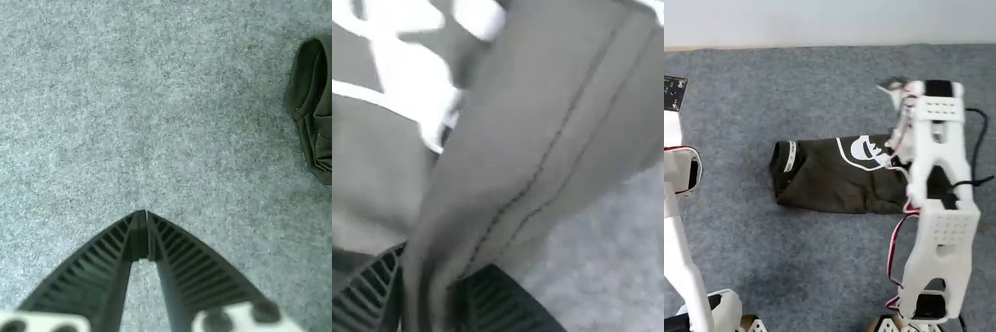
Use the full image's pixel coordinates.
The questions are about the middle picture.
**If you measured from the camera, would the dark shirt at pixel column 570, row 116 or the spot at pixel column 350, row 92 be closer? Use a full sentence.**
In this photo, of the dark shirt at pixel column 570, row 116 and the spot at pixel column 350, row 92, the one closer to the camera is the dark shirt at pixel column 570, row 116.

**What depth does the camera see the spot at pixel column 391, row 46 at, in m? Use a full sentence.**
The distance from the camera to the spot at pixel column 391, row 46 is 0.128 metres.

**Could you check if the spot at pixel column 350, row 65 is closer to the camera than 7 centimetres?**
No.

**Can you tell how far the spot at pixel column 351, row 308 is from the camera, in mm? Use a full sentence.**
The camera sees the spot at pixel column 351, row 308 at a depth of 96 millimetres.

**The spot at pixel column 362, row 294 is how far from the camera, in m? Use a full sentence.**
Looking through the camera, the spot at pixel column 362, row 294 is about 0.101 metres away.

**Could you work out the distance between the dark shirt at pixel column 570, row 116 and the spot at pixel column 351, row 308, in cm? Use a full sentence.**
The real-world distance between the dark shirt at pixel column 570, row 116 and the spot at pixel column 351, row 308 is approximately 6.7 centimetres.

